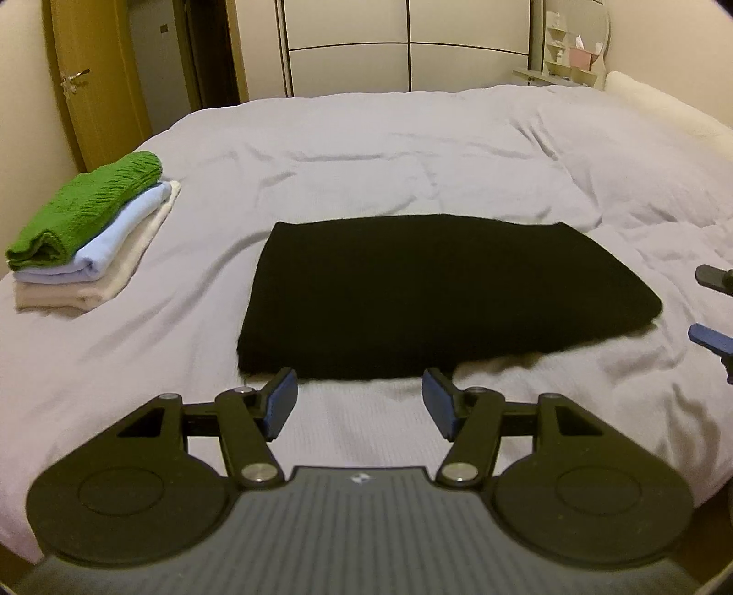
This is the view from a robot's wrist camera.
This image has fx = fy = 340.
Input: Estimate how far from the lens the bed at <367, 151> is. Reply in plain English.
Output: Close to 0.685 metres.
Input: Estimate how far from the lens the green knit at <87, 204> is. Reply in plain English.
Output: Close to 0.338 metres.
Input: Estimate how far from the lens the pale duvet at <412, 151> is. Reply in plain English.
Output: Close to 0.689 metres.
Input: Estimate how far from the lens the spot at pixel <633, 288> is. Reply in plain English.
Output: Close to 0.307 metres.
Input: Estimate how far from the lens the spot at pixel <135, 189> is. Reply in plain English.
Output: Close to 0.436 metres.
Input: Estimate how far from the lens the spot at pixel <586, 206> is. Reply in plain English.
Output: Close to 0.500 metres.
